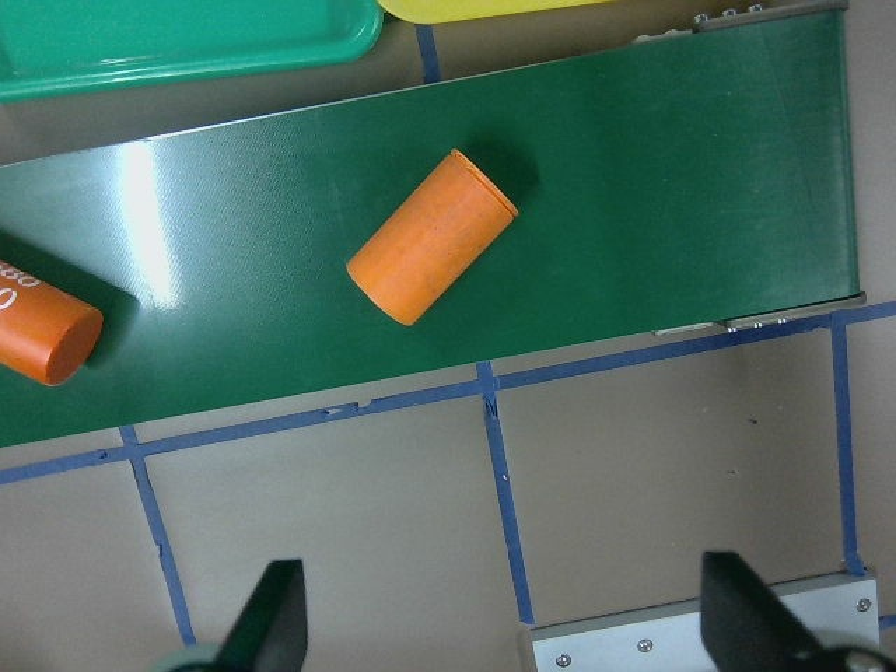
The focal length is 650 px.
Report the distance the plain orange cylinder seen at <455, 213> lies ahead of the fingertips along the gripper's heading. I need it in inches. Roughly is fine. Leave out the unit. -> 7
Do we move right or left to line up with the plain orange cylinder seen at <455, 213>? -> left
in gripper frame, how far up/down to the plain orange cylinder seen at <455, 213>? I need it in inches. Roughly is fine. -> up by 4
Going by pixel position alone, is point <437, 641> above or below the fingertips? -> below
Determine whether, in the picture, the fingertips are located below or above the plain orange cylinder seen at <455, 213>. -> below
